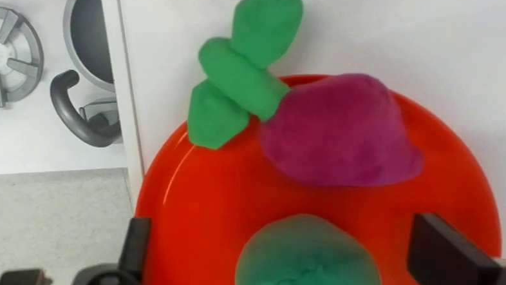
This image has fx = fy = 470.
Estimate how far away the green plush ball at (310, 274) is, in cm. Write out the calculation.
True size ~ 6.6 cm
Opposite edges: (235, 276), (380, 274)
Apparent size = sqrt((380 - 235)**2 + (276 - 274)**2) = 145 px
Distance from the camera = focal length * true size / apparent size = 470 * 6.6 / 145 = 21.4 cm
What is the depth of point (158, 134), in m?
0.268
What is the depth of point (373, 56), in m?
0.235
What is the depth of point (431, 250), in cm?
14.9
